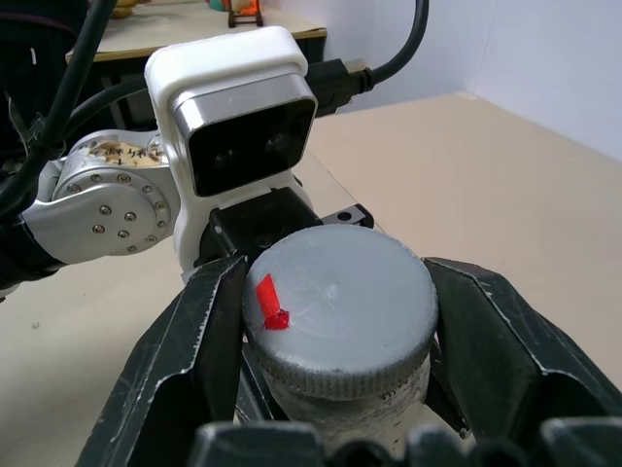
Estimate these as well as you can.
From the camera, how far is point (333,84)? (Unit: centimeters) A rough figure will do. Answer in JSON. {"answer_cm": 14}
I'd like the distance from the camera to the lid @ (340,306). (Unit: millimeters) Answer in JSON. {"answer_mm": 86}
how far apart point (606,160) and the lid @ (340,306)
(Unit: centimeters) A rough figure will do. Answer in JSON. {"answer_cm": 64}
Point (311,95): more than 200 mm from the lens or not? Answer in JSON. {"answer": false}
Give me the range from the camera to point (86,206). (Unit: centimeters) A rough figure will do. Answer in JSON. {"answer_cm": 18}
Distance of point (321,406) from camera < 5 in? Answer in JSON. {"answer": true}
